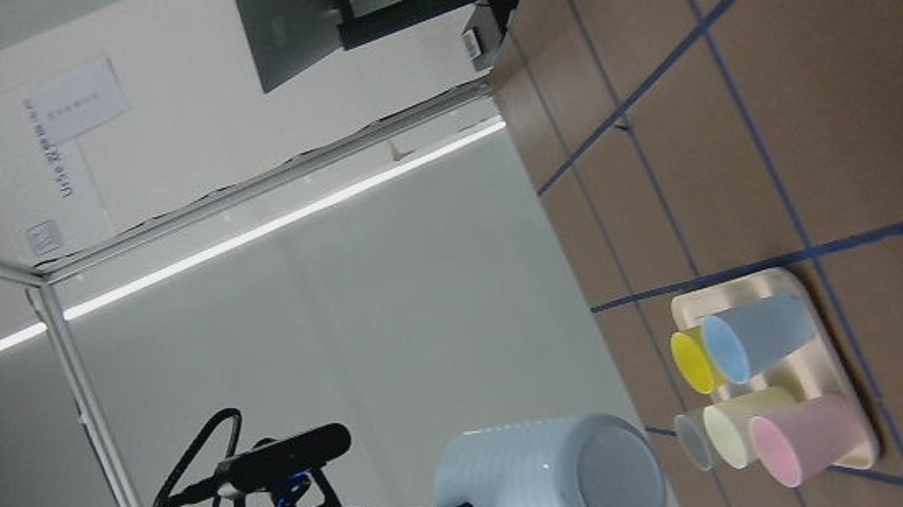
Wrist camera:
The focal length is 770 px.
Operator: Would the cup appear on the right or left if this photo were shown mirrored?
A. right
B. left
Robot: B
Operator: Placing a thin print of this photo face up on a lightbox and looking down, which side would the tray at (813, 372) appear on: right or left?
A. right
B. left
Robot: A
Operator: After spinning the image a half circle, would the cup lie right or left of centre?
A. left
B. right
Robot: A
